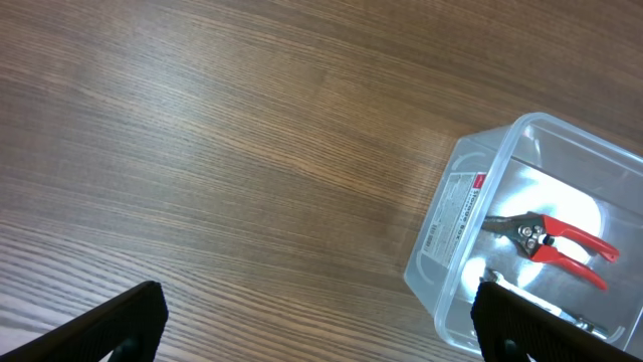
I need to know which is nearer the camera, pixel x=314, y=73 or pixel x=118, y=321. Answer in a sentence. Pixel x=118, y=321 sits closer.
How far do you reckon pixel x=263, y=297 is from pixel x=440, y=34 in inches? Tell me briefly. Best guess: 12.3 inches.
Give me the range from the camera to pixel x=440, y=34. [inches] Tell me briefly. Somewhere near 12.8 inches.
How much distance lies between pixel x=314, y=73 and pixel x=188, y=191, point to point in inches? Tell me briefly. 6.4 inches or so.
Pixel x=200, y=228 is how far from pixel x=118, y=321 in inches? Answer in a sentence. The distance is about 9.5 inches.
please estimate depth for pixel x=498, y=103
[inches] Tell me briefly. 13.3 inches.
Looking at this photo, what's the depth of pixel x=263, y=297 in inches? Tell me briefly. 12.5 inches or so.
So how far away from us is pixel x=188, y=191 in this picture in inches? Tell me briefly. Depth: 11.9 inches.
